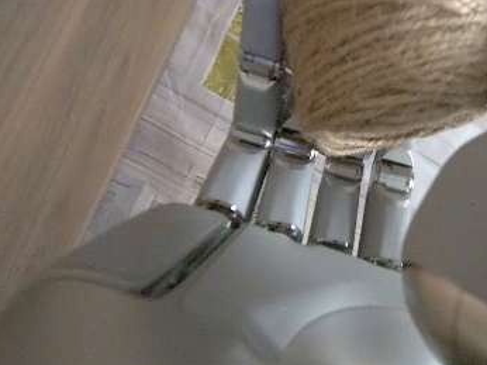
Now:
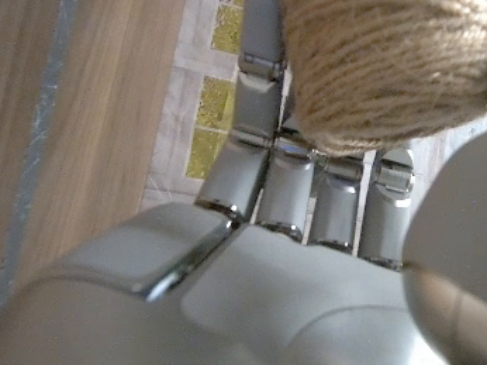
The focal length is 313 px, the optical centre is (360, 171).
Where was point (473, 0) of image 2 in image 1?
moved
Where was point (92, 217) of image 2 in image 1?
[67, 96]
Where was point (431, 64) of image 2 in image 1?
moved
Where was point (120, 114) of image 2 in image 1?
out of view
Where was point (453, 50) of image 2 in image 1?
moved
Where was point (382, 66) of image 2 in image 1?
moved
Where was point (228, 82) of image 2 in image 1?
out of view
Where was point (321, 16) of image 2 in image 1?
moved
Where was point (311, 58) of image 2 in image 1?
moved
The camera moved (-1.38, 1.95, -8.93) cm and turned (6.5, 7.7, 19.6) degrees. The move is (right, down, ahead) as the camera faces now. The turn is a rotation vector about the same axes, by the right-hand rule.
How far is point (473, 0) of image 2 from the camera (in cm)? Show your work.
In image 1: it moved, so can't triangulate
Estimated depth: about 8.1 cm
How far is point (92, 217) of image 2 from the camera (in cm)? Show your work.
In image 1: (67, 96)
Lens distortion: small, but non-square pixels can throw off triangulation
Estimated depth: about 33.3 cm
